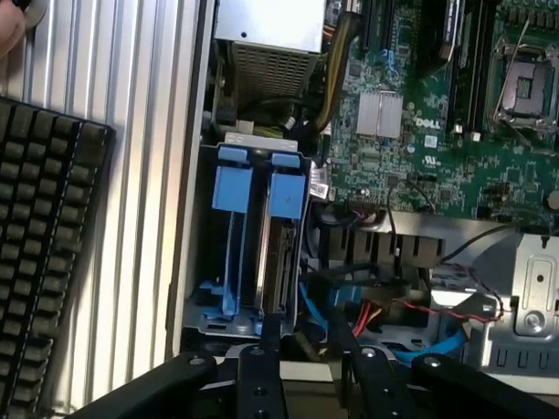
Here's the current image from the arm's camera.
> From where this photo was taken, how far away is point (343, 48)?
281 millimetres.
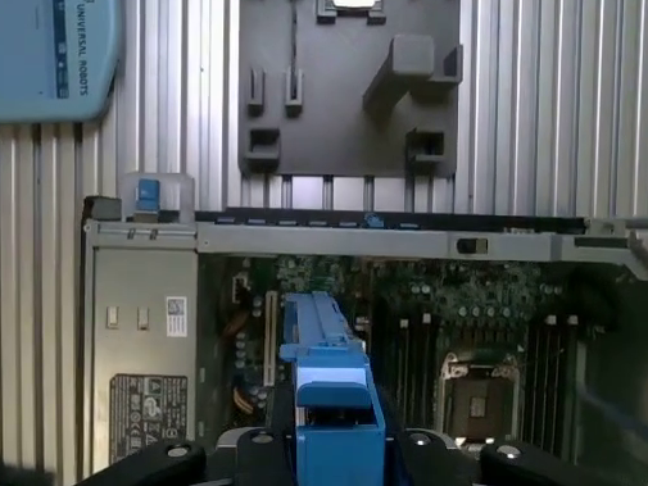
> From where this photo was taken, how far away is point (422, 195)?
491 millimetres.
